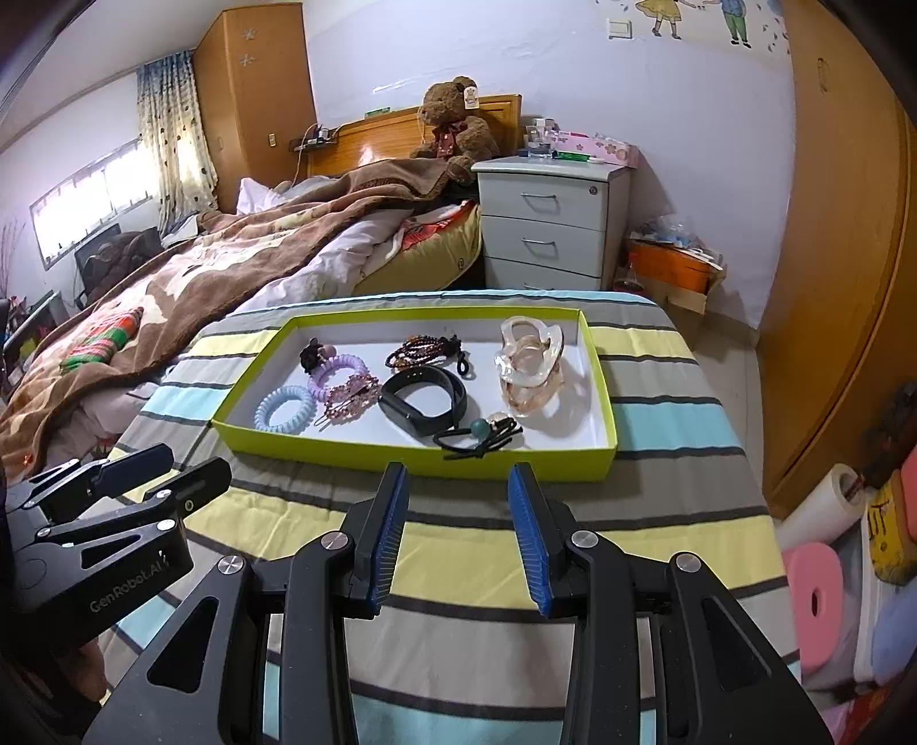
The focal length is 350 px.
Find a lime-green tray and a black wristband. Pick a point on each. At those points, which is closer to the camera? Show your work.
Lime-green tray: pixel (580, 464), depth: about 18.3 cm
Black wristband: pixel (422, 425), depth: about 22.2 cm
Compare the depths: 18.3 < 22.2
Closer to the camera: lime-green tray
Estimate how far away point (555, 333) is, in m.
0.238
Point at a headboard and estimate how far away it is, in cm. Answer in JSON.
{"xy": [387, 135], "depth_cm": 141.6}
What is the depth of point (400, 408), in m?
0.229
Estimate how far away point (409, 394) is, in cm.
26.6
